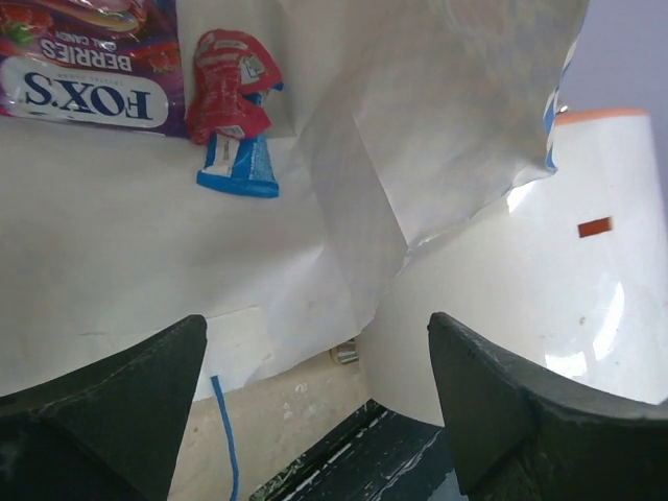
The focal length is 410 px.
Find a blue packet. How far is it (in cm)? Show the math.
Location: (237, 167)
Opposite edges: (205, 165), (270, 165)
Apparent span = 270 − 205 = 65 px
Physical span ≈ 5.3 cm
Distance from the camera = focal length × physical span / apparent span = 410 × 5.3 / 65 = 33.4 cm
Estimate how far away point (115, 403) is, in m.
0.086
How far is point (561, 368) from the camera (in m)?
0.216
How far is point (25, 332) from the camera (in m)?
0.251
